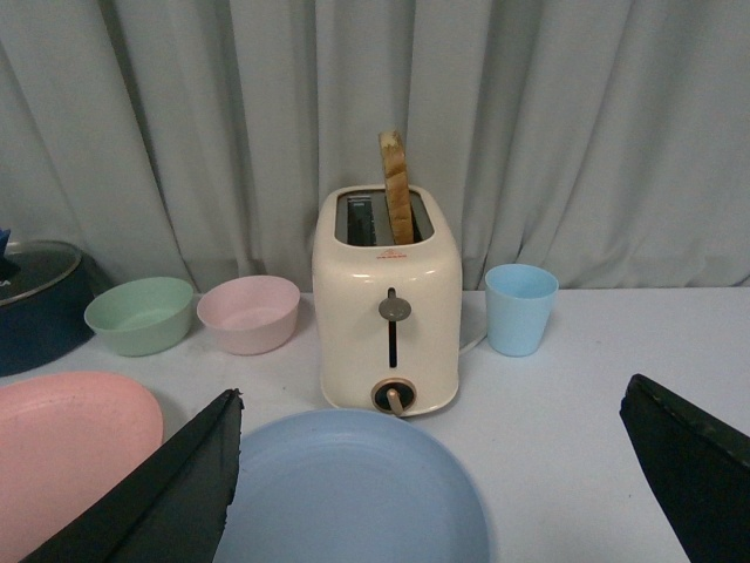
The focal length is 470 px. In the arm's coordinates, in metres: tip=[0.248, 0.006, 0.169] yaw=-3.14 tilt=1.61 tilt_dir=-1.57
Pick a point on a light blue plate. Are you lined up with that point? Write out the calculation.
Light blue plate: pixel (353, 494)
Where the gripper would land, going straight down: below the picture
Gap right in the picture ≈ -0.033 m
Gap up in the picture ≈ 0.169 m
Picture right, in the arm's axes = (cos(yaw), sin(yaw)) = (cos(-3.14), sin(-3.14)) = (-1.000, -0.002)
Picture up, in the arm's axes = (-sin(yaw), cos(yaw)) = (0.002, -1.000)
Move = gap right * picture right + gap up * picture up = -0.033 * (-1.000, -0.002) + 0.169 * (0.002, -1.000) = (0.033, -0.169) m
New position = tip + move = (0.248, 0.006) + (0.033, -0.169) = (0.281, -0.163) m
Length of the move = sqrt(0.033^2 + (-0.169)^2) = 0.172 m
Lined up (within 0.02 m)? 0.172 >= 0.02, so no
